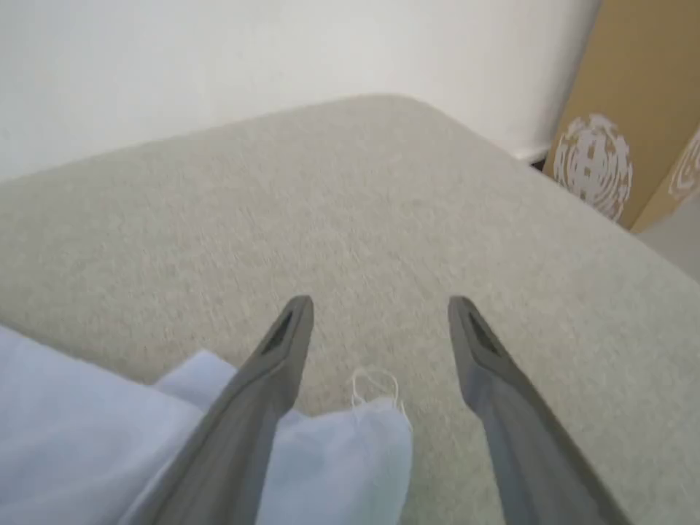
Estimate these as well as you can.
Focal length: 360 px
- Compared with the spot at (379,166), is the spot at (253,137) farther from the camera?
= yes
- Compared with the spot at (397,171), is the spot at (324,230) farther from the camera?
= no
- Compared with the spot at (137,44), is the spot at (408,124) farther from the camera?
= no
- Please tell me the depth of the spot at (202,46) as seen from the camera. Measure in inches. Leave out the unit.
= 17.9
